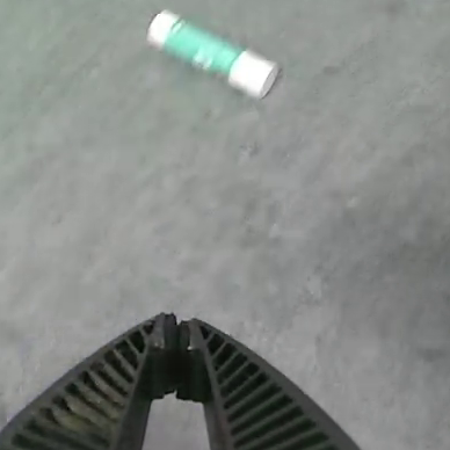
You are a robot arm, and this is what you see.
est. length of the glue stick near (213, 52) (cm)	8.9
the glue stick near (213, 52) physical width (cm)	2.2
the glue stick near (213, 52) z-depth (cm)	32.2
